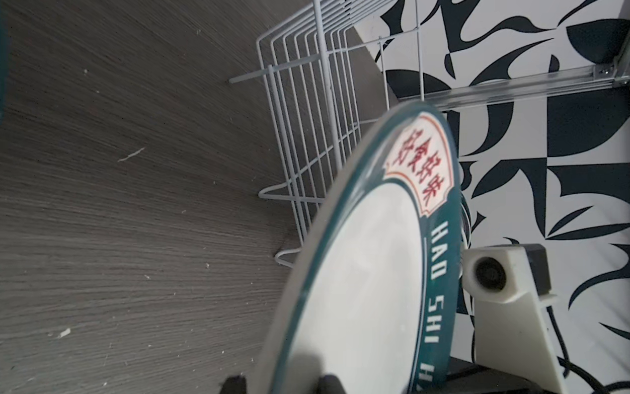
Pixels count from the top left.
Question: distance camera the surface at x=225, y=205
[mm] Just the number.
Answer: 315

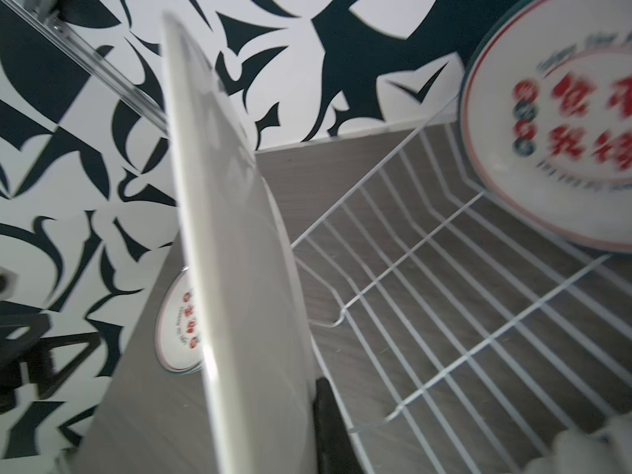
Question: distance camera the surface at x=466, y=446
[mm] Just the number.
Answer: 244

